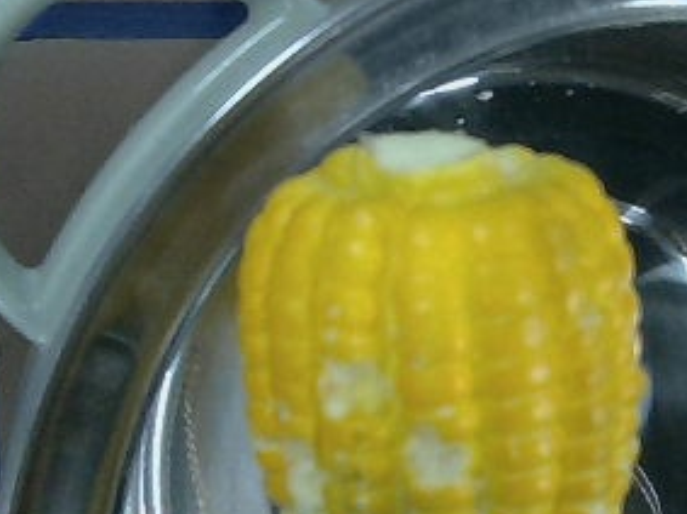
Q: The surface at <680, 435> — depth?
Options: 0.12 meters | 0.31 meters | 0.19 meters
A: 0.31 meters
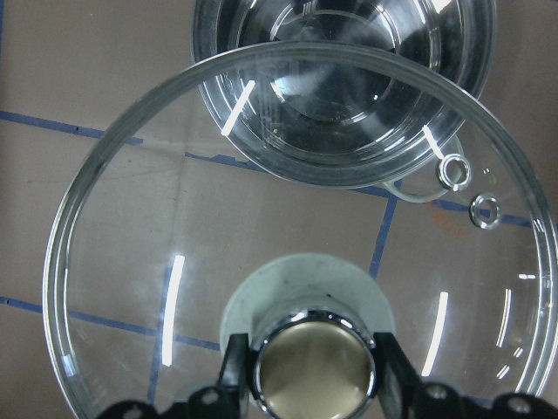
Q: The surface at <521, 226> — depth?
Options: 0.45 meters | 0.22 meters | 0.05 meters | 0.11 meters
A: 0.45 meters
